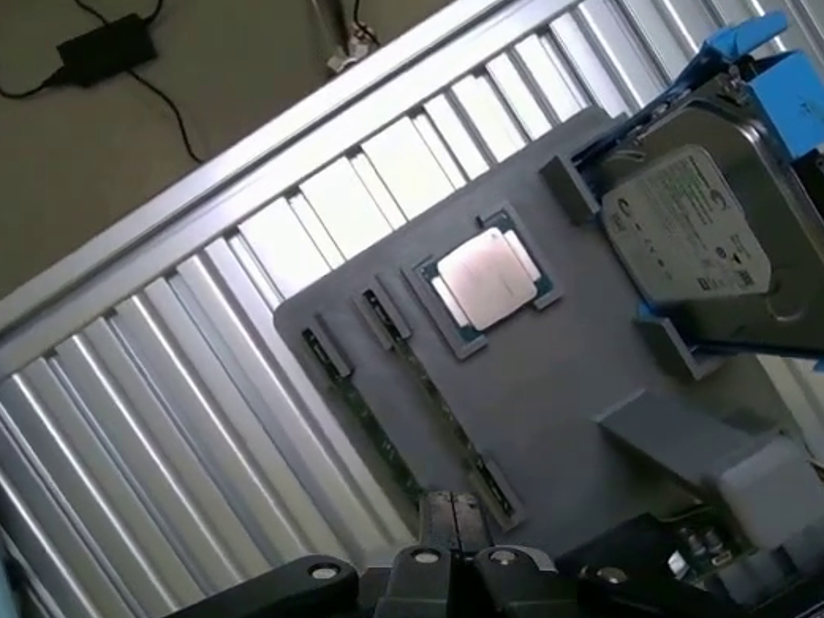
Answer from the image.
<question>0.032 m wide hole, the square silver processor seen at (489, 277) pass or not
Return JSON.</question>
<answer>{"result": false}</answer>
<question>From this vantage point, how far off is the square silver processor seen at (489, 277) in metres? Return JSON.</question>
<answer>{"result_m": 0.31}</answer>
